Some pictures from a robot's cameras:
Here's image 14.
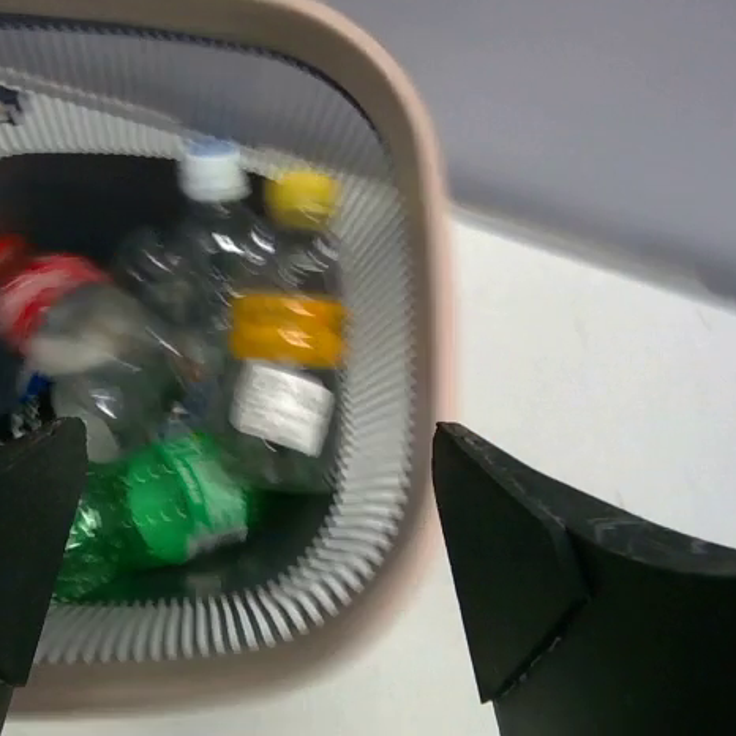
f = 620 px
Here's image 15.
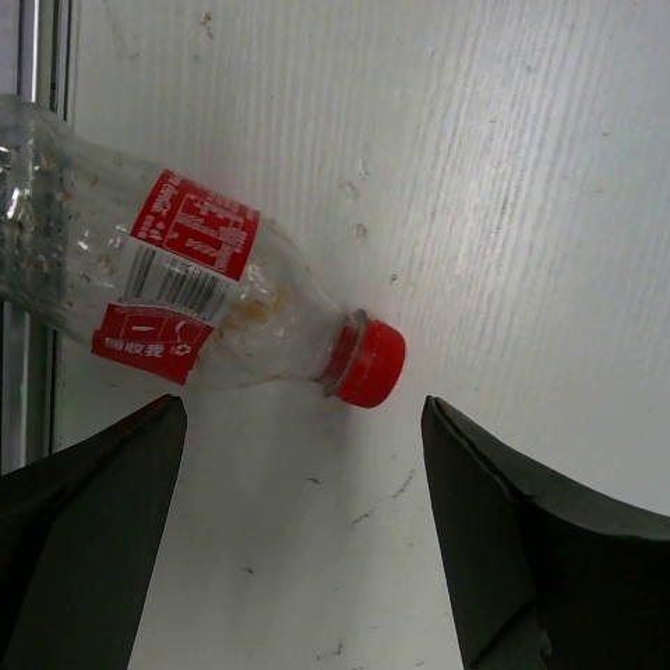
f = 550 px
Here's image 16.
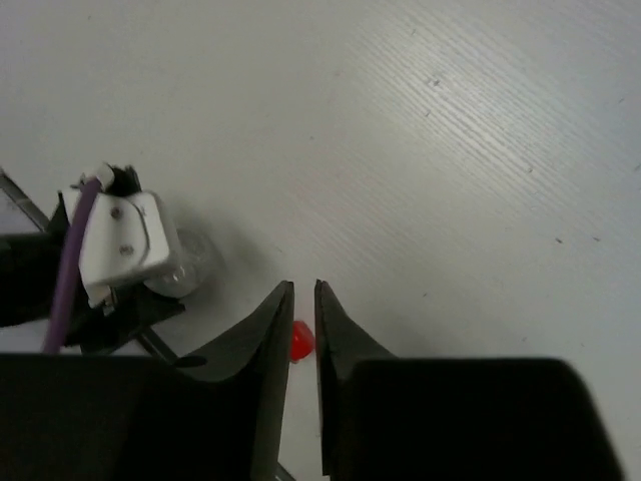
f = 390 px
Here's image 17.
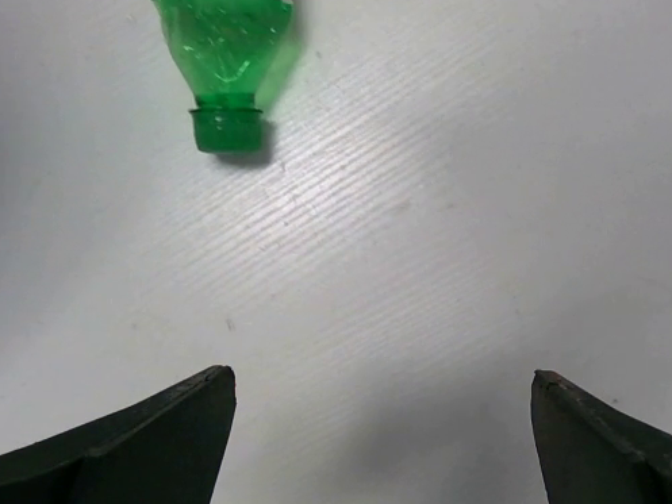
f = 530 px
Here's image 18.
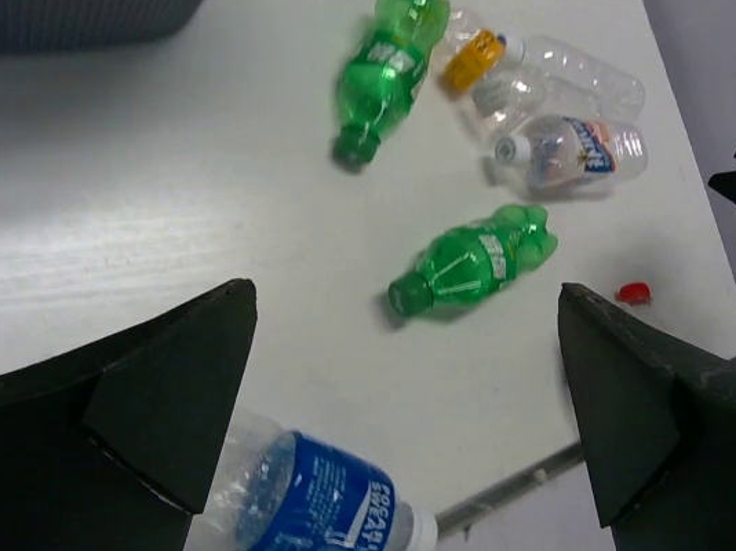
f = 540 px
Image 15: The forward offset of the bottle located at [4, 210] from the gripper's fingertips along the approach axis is 36 millimeters.
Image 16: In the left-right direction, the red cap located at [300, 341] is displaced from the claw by 10 millimeters left.
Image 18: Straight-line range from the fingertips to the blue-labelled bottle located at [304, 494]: 187 millimeters.
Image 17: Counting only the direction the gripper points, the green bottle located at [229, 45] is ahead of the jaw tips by 147 millimeters.
